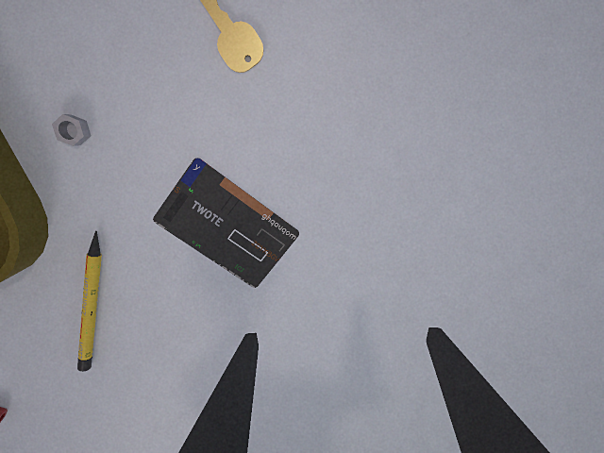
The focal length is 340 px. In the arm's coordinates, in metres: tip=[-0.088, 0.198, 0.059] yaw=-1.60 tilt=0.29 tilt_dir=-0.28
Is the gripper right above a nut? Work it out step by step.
Nut: at (64, 134)
Where the gripper would land: (315, 243)
Gap right in the picture ~ -0.150 m
Gap up in the picture ~ 0.083 m
Picture right, in the arm's axes = (cos(yaw), sin(yaw)) = (cos(-1.60), sin(-1.60)) = (-0.029, -1.000)
Picture up, in the arm's axes = (-sin(yaw), cos(yaw)) = (1.000, -0.029)
Move = gap right * picture right + gap up * picture up = -0.150 * (-0.029, -1.000) + 0.083 * (1.000, -0.029) = (0.087, 0.148) m
Goal = tip + move = (-0.088, 0.198) + (0.087, 0.148) = (-0.001, 0.346) m
Length of the move = sqrt(0.087**2 + 0.148**2) = 0.172 m
Lined up (within 0.02 m)? 0.172 >= 0.02, so no
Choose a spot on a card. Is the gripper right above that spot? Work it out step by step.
Card: at (225, 224)
Where the gripper would land: (315, 243)
Gap right in the picture ~ -0.062 m
Gap up in the picture ~ 0.019 m
Picture right, in the arm's axes = (cos(yaw), sin(yaw)) = (cos(-1.60), sin(-1.60)) = (-0.029, -1.000)
Picture up, in the arm's axes = (-sin(yaw), cos(yaw)) = (1.000, -0.029)
Move = gap right * picture right + gap up * picture up = -0.062 * (-0.029, -1.000) + 0.019 * (1.000, -0.029) = (0.021, 0.061) m
Goal = tip + move = (-0.088, 0.198) + (0.021, 0.061) = (-0.067, 0.259) m
Length of the move = sqrt(0.021**2 + 0.061**2) = 0.065 m
Lined up (within 0.02 m)? 0.065 >= 0.02, so no
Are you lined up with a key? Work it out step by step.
Key: at (235, 40)
Where the gripper would land: (315, 243)
Gap right in the picture ~ -0.043 m
Gap up in the picture ~ 0.131 m
Picture right, in the arm's axes = (cos(yaw), sin(yaw)) = (cos(-1.60), sin(-1.60)) = (-0.029, -1.000)
Picture up, in the arm's axes = (-sin(yaw), cos(yaw)) = (1.000, -0.029)
Move = gap right * picture right + gap up * picture up = -0.043 * (-0.029, -1.000) + 0.131 * (1.000, -0.029) = (0.132, 0.039) m
Goal = tip + move = (-0.088, 0.198) + (0.132, 0.039) = (0.044, 0.237) m
Length of the move = sqrt(0.132**2 + 0.039**2) = 0.138 m
Lined up (within 0.02 m)? 0.138 >= 0.02, so no
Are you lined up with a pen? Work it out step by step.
Pen: at (89, 305)
Where the gripper would land: (315, 243)
Gap right in the picture ~ -0.159 m
Gap up in the picture ~ -0.032 m
Picture right, in the arm's axes = (cos(yaw), sin(yaw)) = (cos(-1.60), sin(-1.60)) = (-0.029, -1.000)
Picture up, in the arm's axes = (-sin(yaw), cos(yaw)) = (1.000, -0.029)
Move = gap right * picture right + gap up * picture up = -0.159 * (-0.029, -1.000) + (-0.032) * (1.000, -0.029) = (-0.027, 0.160) m
Goal = tip + move = (-0.088, 0.198) + (-0.027, 0.160) = (-0.115, 0.358) m
Length of the move = sqrt((-0.027)**2 + 0.160**2) = 0.162 m
Lined up (within 0.02 m)? 0.162 >= 0.02, so no
